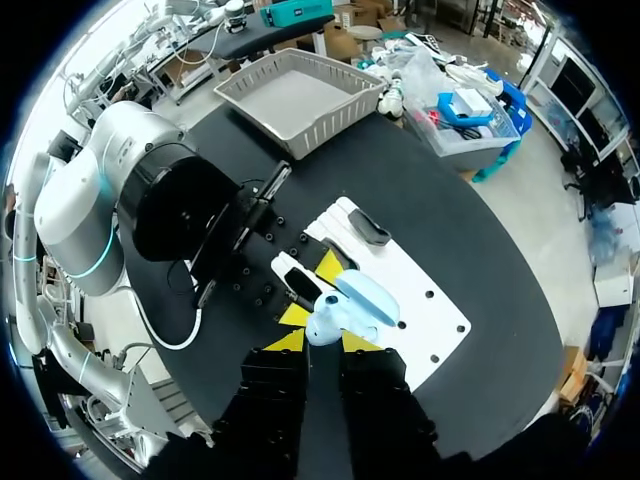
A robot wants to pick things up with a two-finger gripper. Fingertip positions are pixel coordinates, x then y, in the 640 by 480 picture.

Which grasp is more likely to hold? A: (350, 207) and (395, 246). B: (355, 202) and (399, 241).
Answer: A

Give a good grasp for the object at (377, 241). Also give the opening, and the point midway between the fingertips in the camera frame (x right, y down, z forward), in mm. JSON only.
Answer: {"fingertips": [[356, 244], [377, 220]], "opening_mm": 48, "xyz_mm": [62, -28, 302]}

